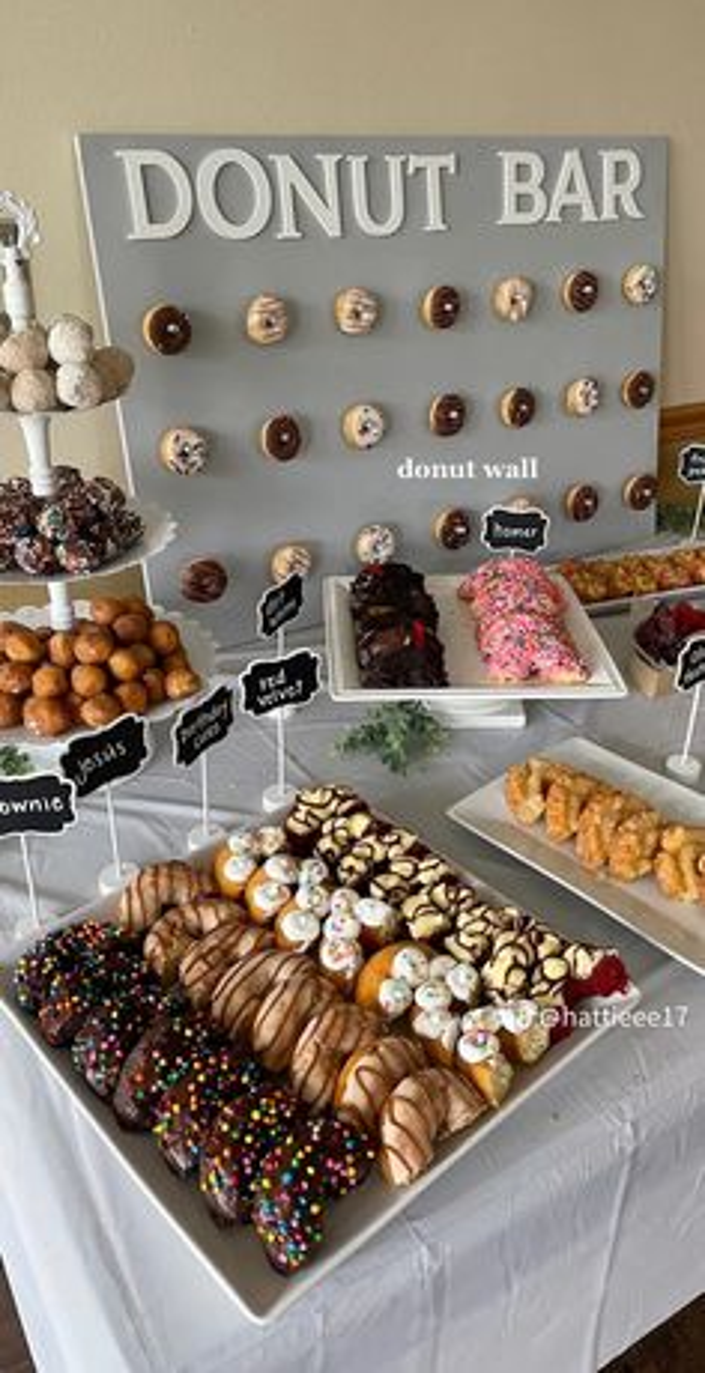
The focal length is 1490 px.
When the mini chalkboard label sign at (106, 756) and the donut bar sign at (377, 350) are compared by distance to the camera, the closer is the mini chalkboard label sign.
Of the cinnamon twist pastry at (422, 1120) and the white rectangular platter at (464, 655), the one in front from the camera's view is the cinnamon twist pastry.
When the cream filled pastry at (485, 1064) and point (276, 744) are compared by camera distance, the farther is point (276, 744).
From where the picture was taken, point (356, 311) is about 174 cm away.
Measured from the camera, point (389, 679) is 157 cm away.
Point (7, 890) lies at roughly 140 cm from the camera.
